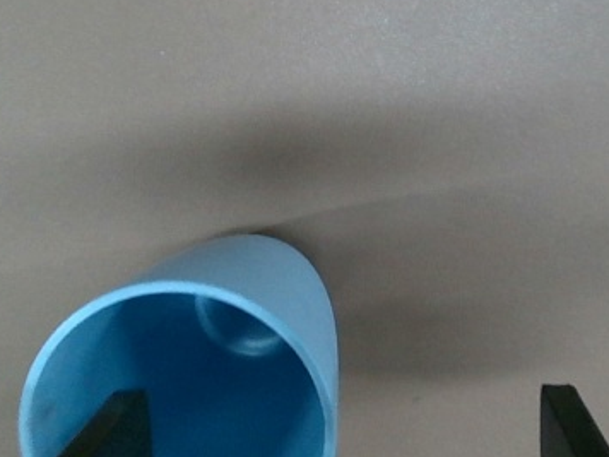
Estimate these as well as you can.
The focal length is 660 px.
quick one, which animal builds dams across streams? The beaver
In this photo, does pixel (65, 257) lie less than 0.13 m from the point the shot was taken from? No.
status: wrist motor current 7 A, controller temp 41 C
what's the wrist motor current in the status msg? 7 A
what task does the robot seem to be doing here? It looks like it's lining up to grasp a blue cup, though the photo alone can't confirm that.
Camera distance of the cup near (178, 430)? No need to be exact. About 0.24 m.
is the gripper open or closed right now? The gripper is open, with its two dark fingers well apart.
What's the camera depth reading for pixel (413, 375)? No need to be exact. About 0.28 m.
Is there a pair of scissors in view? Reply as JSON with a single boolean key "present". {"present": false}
